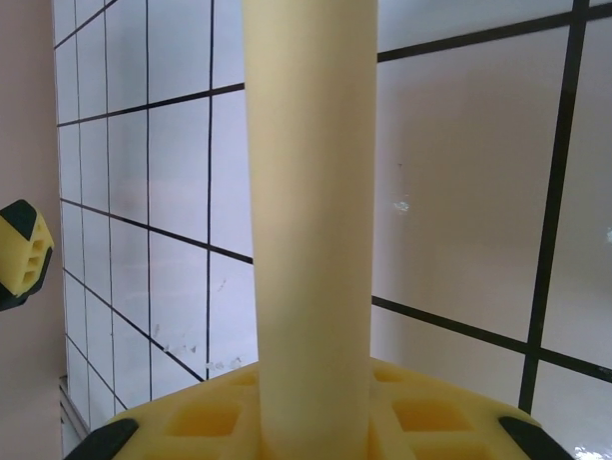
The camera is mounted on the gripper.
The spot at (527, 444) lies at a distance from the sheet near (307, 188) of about 4.8 centimetres.
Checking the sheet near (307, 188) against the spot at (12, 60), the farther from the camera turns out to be the spot at (12, 60).
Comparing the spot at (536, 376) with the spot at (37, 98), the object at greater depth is the spot at (37, 98).
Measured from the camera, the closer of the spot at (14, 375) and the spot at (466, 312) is the spot at (466, 312).
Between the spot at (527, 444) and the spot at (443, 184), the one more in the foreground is the spot at (527, 444).
